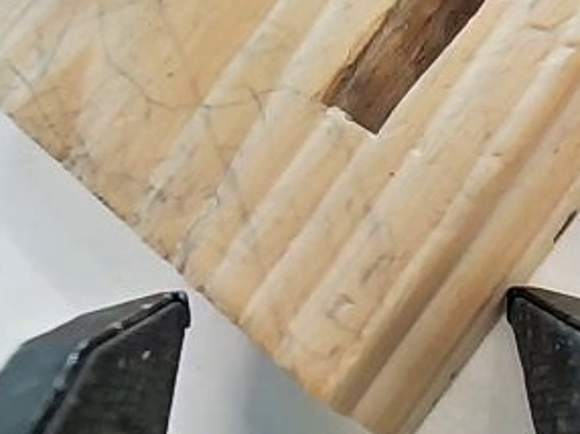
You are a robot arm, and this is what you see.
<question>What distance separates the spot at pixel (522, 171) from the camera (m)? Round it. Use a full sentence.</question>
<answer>Relative to the camera, the spot at pixel (522, 171) sits at a depth of 0.09 metres.</answer>
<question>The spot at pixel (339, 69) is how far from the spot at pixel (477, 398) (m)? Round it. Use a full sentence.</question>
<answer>The spot at pixel (477, 398) and the spot at pixel (339, 69) sit about 0.06 metres from each other.</answer>
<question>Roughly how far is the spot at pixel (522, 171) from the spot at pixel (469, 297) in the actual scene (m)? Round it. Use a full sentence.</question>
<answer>The distance of the spot at pixel (522, 171) from the spot at pixel (469, 297) is about 0.02 metres.</answer>
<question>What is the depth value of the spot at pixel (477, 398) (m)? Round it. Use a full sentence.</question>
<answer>Measured from the camera, the spot at pixel (477, 398) is 0.10 metres away.</answer>
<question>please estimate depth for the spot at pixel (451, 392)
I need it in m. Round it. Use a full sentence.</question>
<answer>Seen from the camera, the spot at pixel (451, 392) lies at a depth of 0.10 metres.</answer>
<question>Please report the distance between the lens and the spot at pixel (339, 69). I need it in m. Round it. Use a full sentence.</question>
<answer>The spot at pixel (339, 69) has a depth from the camera of 0.11 metres.</answer>
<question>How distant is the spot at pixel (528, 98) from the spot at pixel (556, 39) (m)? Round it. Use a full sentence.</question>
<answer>A straight line from the spot at pixel (556, 39) to the spot at pixel (528, 98) would be 0.01 metres long.</answer>
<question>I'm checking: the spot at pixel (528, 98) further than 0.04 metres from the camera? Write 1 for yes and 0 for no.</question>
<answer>1</answer>
